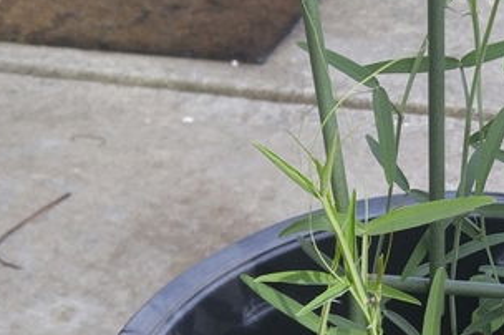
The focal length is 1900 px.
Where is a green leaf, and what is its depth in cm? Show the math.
Position in the image: (420, 214)
Opposite edges: (357, 229), (491, 199)
Size in the image = √((491 - 357)² + (229 - 199)²) = 137 px
Physical size ≈ 5.1 cm
Depth = focal length × physical size / size in the image = 1900 × 5.1 / 137 = 70.7 cm
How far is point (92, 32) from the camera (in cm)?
166.8
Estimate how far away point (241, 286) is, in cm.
82.4
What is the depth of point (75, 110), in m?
1.547
